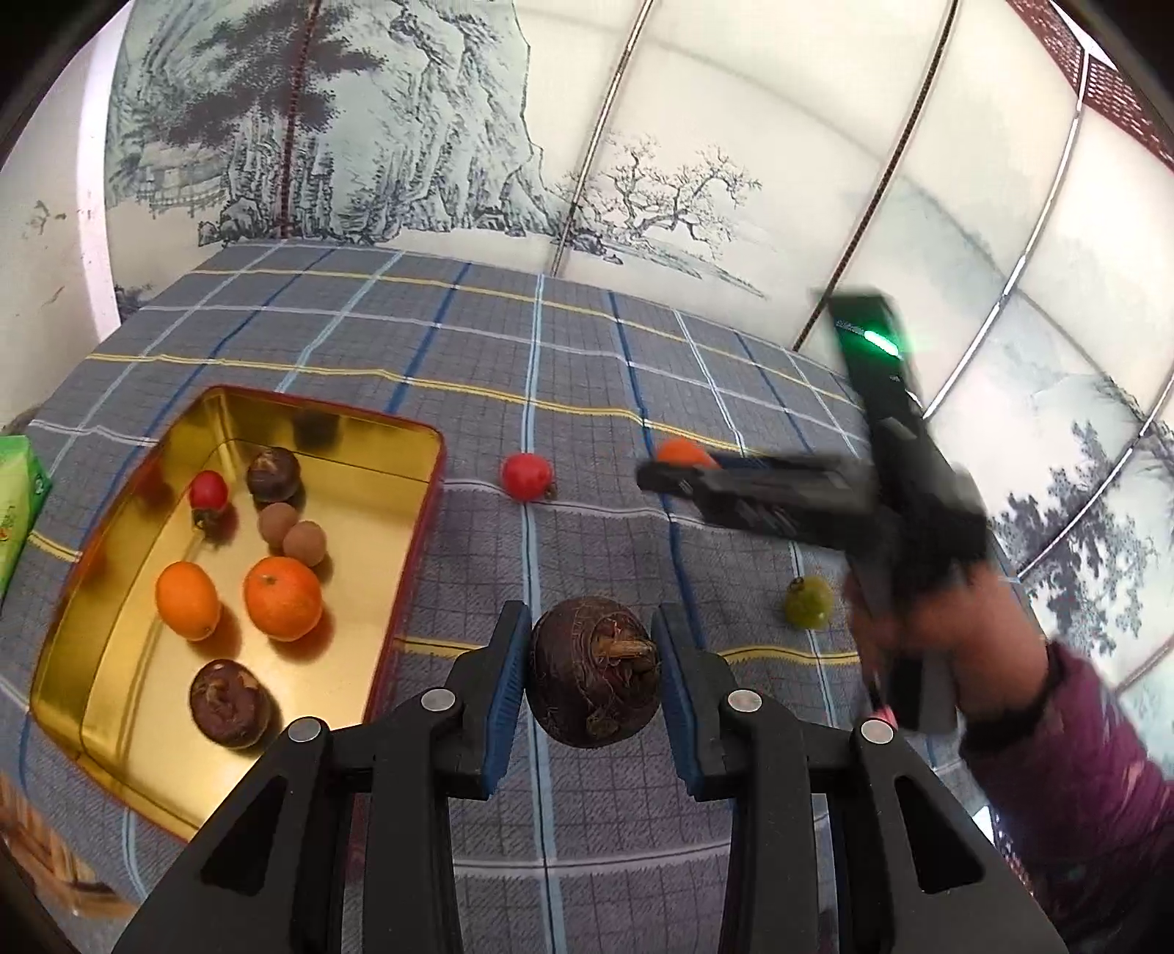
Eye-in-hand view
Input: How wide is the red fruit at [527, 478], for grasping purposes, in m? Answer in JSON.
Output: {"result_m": 0.032}
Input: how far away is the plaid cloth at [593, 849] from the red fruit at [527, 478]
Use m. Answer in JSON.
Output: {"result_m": 0.211}
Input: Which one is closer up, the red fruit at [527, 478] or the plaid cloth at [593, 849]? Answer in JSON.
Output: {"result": "plaid cloth"}
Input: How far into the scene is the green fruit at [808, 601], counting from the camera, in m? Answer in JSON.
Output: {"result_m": 0.271}
